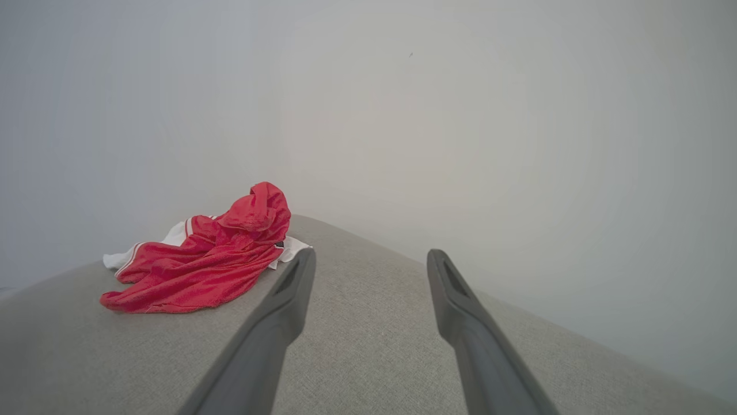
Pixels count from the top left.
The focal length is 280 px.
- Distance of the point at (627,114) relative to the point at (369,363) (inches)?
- 18.6 inches
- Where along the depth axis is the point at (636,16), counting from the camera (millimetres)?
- 357 millimetres
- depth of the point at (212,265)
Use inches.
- 13.8 inches
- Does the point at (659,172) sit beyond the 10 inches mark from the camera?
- Yes
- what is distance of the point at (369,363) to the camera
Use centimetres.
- 26.9 centimetres
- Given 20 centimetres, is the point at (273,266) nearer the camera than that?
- No
